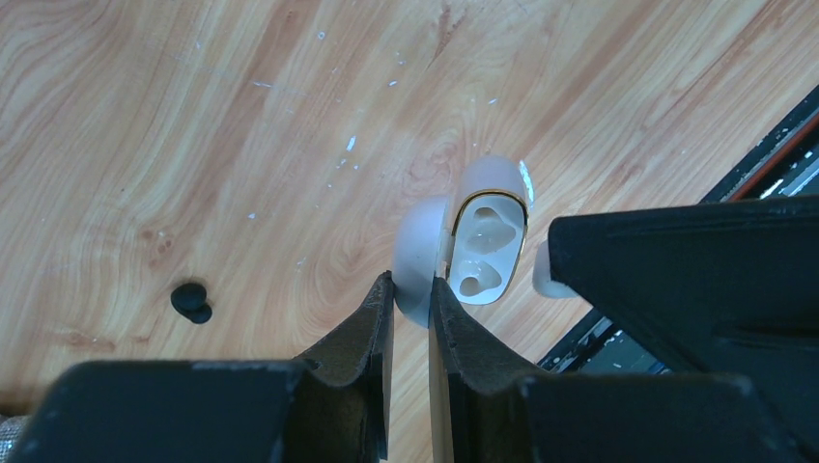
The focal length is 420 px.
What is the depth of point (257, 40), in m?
0.19
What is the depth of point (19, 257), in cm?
22.7
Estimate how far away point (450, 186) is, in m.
0.24
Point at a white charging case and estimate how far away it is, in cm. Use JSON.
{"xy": [465, 251], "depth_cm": 13.9}
